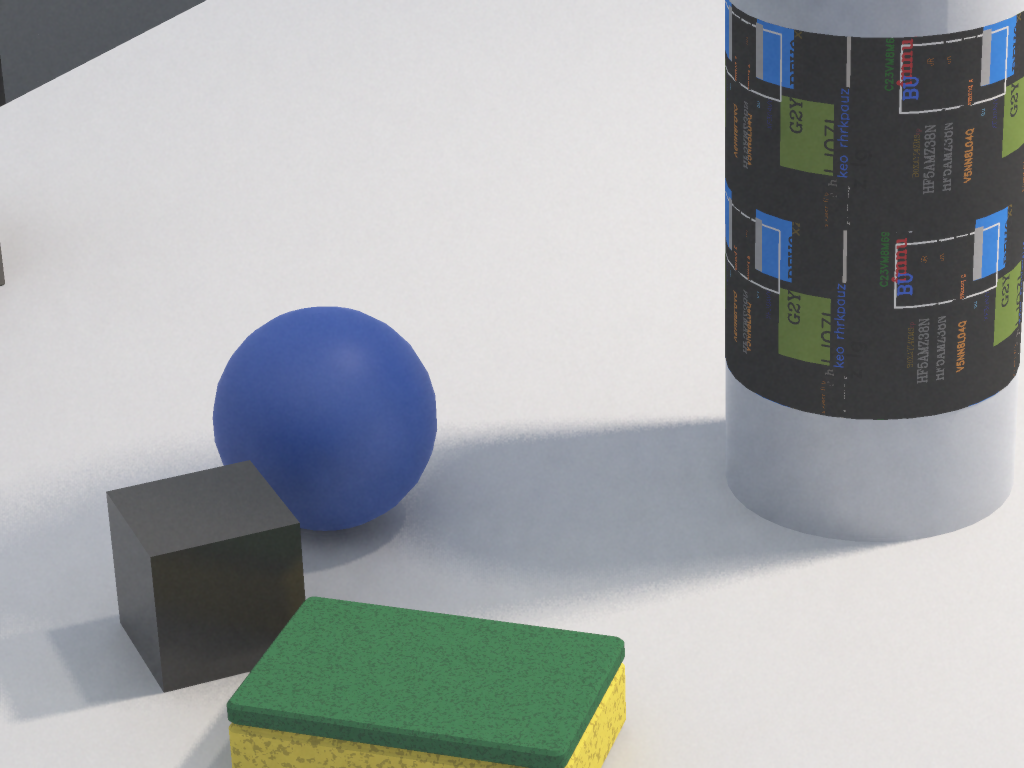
Is the sponge located at [426, 693] more distant from the camera than 40 centimetres? Write 1 for yes and 0 for no. Answer: 1
what is distance of the ball located at [328, 414] to the camera Answer: roughly 80.2 centimetres
Is the point at [515, 704] farther from the camera than the point at [600, 3], or is it the other way around? Answer: the point at [600, 3]
What's the distance to the block located at [204, 571] from the camera position? Answer: roughly 75.1 centimetres
